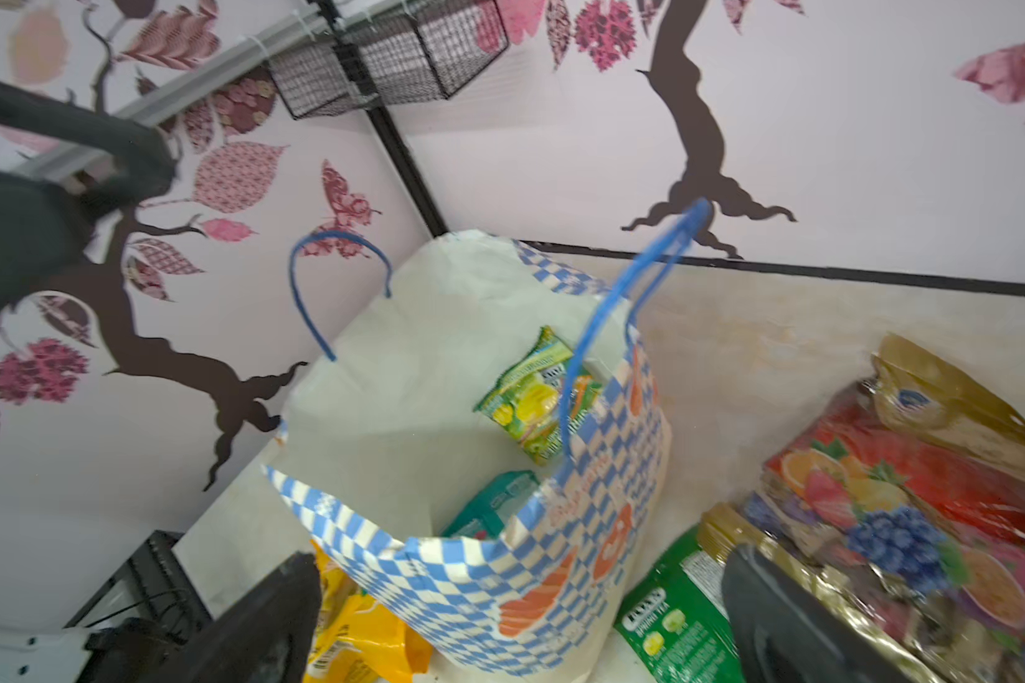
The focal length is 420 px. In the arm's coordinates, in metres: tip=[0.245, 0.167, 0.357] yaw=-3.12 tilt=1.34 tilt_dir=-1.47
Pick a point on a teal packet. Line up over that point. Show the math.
Teal packet: at (496, 500)
Going straight down, the gripper lands: below the picture
Offset right in the picture ≈ -0.142 m
Offset up in the picture ≈ 0.211 m
Picture right, in the arm's axes = (cos(yaw), sin(yaw)) = (cos(-3.12), sin(-3.12)) = (-1.000, -0.022)
Picture up, in the arm's axes = (-sin(yaw), cos(yaw)) = (0.022, -1.000)
Move = offset right × picture right + offset up × picture up = -0.142 × (-1.000, -0.022) + 0.211 × (0.022, -1.000) = (0.147, -0.208) m
Goal = tip + move = (0.245, 0.167) + (0.147, -0.208) = (0.392, -0.041) m
Length of the move = √(0.147² + (-0.208)²) = 0.255 m
Lined up before the move (within 0.02 m)? 0.255 ≥ 0.02, so no
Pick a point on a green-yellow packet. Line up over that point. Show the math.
Green-yellow packet: at (538, 397)
Going straight down, the gripper lands: below the picture
Offset right in the picture ≈ -0.067 m
Offset up in the picture ≈ 0.278 m
Picture right, in the arm's axes = (cos(yaw), sin(yaw)) = (cos(-3.12), sin(-3.12)) = (-1.000, -0.022)
Picture up, in the arm's axes = (-sin(yaw), cos(yaw)) = (0.022, -1.000)
Move = offset right × picture right + offset up × picture up = -0.067 × (-1.000, -0.022) + 0.278 × (0.022, -1.000) = (0.073, -0.277) m
Goal = tip + move = (0.245, 0.167) + (0.073, -0.277) = (0.318, -0.110) m
Length of the move = √(0.073² + (-0.277)²) = 0.286 m
Lined up before the move (within 0.02 m)? 0.286 ≥ 0.02, so no
